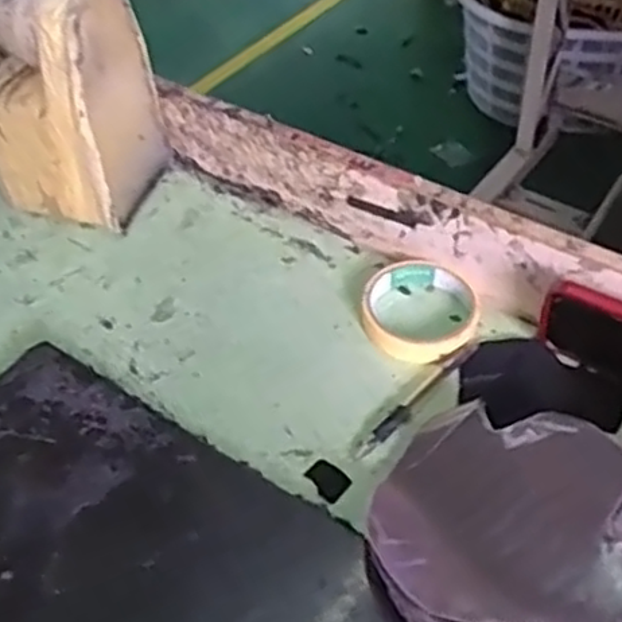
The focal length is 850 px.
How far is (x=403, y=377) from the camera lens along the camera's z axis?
62.3 cm

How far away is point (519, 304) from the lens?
2.159 feet

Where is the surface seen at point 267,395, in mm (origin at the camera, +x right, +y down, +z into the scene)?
(-31, 60, 615)

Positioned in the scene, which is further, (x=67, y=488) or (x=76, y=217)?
(x=76, y=217)

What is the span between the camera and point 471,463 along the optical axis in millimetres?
535

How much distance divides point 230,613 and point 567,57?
185.1cm

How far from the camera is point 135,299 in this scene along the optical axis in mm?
691

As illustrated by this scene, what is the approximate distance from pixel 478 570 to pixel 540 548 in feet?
0.120

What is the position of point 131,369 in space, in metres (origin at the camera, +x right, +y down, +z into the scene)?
(-0.135, 0.044, 0.640)

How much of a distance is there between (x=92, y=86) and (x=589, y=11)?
5.156ft

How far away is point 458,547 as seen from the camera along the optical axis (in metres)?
0.500

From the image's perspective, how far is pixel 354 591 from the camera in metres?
0.482

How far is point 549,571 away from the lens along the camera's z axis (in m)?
0.477

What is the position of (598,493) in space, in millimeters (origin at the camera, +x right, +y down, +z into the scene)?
(164, 104, 493)

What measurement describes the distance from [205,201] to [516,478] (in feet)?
1.271

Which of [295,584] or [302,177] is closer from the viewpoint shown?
[295,584]

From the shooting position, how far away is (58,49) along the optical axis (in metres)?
0.620

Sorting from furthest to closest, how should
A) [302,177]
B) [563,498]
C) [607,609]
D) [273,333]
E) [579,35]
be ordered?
[579,35]
[302,177]
[273,333]
[563,498]
[607,609]

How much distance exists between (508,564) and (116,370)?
12.32 inches

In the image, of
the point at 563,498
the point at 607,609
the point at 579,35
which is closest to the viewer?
the point at 607,609

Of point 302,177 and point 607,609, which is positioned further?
point 302,177

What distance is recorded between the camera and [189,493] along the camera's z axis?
0.537 meters

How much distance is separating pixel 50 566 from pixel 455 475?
9.73 inches
